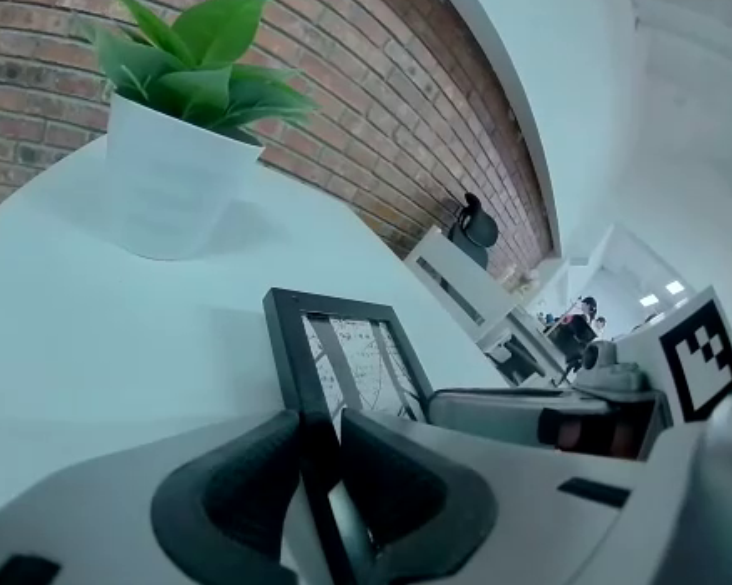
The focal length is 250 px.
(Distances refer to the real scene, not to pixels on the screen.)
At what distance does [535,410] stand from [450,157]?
3.252ft

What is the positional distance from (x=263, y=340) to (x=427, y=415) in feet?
0.398

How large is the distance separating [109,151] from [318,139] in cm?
61.1

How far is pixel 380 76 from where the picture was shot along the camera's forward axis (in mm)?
565

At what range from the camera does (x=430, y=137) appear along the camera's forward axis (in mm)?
788

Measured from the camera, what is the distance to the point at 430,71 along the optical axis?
618 millimetres

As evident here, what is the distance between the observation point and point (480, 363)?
0.380 m

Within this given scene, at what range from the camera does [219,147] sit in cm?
10.7

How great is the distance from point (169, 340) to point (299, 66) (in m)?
0.652

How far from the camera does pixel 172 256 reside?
14.6 centimetres

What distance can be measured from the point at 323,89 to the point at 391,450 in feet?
2.361

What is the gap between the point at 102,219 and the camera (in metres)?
0.129

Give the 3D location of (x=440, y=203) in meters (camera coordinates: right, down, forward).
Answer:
(0.320, -0.372, 1.039)

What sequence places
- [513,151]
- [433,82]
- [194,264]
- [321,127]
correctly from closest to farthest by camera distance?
1. [194,264]
2. [321,127]
3. [433,82]
4. [513,151]

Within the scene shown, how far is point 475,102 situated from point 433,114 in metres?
0.210

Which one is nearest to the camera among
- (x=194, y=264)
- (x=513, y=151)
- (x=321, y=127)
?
(x=194, y=264)

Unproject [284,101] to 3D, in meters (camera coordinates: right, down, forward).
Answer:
(-0.046, -0.120, 0.129)

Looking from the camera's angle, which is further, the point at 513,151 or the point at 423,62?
the point at 513,151

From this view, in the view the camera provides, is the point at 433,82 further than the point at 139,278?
Yes

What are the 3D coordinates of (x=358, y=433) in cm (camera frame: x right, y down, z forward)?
(-0.2, 5.6, 9.4)

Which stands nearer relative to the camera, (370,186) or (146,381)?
(146,381)

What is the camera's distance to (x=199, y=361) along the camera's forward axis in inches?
4.58

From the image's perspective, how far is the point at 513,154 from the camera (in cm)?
107.9
